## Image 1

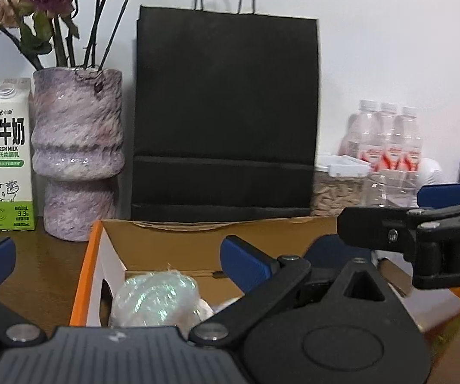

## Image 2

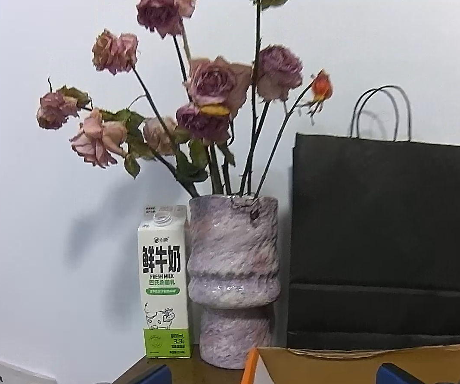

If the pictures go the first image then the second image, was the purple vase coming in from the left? yes
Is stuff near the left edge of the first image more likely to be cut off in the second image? no
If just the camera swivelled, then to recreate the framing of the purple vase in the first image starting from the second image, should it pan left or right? right
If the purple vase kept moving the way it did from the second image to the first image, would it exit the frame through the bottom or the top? the top
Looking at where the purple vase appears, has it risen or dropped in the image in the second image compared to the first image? dropped
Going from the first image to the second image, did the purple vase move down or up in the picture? down
